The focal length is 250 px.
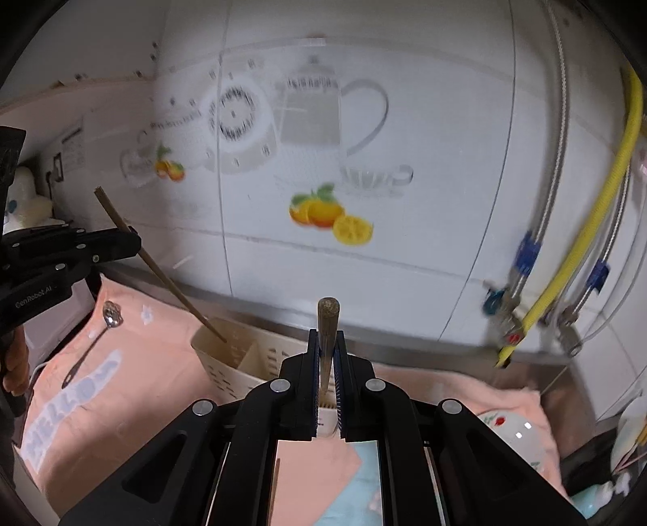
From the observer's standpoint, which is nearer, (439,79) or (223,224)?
(439,79)

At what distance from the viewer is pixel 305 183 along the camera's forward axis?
26.1 cm

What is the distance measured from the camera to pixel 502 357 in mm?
297

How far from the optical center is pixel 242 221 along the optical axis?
0.31 meters

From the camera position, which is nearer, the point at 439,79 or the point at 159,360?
the point at 439,79

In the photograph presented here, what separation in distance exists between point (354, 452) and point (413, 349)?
17.3 centimetres

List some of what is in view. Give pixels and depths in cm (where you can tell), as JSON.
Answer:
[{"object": "yellow hose", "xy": [583, 238]}, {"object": "metal spoon", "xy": [95, 338]}, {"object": "white slotted utensil holder", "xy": [243, 358]}, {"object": "peach cloth", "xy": [134, 389], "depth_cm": 30.9}]

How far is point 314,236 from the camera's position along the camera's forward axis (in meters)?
0.29

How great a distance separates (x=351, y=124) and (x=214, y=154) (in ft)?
0.55

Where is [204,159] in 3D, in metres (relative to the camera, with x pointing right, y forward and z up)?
(-0.152, 0.268, 0.148)

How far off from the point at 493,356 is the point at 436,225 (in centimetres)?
23.4

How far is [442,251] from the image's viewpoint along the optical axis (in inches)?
10.37

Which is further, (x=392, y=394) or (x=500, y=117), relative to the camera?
(x=500, y=117)

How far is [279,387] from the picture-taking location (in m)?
0.07

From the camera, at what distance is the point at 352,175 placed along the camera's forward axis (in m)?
0.24

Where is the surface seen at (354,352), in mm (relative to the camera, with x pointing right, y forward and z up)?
(45, 342, -110)

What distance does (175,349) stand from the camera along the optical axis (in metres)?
0.40

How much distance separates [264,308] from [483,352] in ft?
1.13
